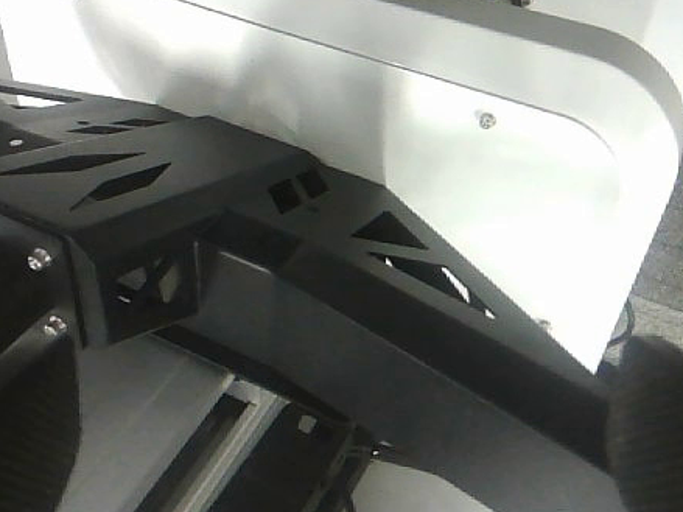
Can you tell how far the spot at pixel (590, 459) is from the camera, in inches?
around 11 inches
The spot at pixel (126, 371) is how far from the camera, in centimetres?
around 42 centimetres
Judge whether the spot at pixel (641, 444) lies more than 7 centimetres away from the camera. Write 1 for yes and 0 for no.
1
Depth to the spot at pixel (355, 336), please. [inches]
around 13 inches
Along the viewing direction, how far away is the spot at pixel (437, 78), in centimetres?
around 43 centimetres
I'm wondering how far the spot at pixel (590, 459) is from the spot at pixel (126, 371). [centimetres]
around 25 centimetres
